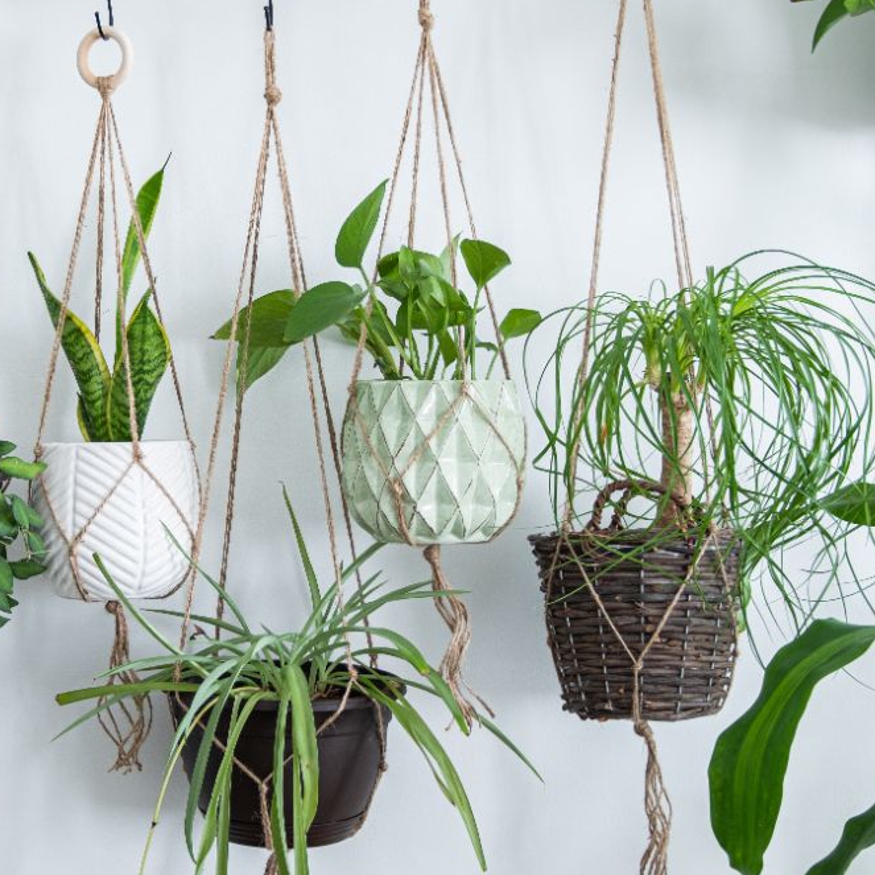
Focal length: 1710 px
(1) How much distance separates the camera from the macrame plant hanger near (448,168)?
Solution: Close to 1.44 meters.
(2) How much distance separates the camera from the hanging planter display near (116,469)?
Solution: Close to 1.30 meters.
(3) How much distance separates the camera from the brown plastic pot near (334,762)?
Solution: Close to 1.25 meters.
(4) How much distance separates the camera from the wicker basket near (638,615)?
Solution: Close to 1.26 meters.
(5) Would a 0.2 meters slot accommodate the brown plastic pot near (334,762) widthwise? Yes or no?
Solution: Yes
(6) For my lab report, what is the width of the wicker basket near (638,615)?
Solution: About 0.17 meters across.
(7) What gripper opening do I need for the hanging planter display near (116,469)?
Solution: My estimate is 0.11 meters.
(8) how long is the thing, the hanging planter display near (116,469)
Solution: I make the hanging planter display near (116,469) about 0.58 meters.
